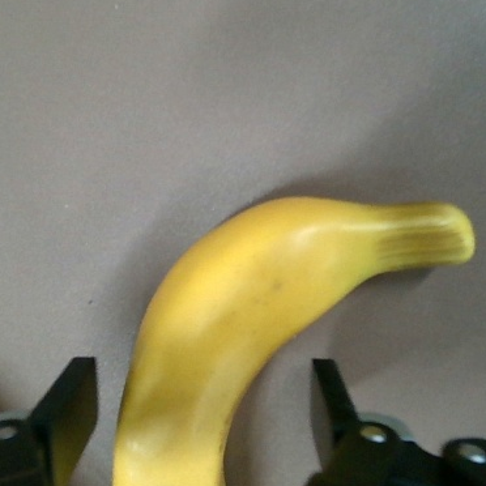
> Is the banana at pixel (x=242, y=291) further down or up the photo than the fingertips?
up
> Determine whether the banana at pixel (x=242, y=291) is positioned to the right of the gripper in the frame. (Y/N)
Y
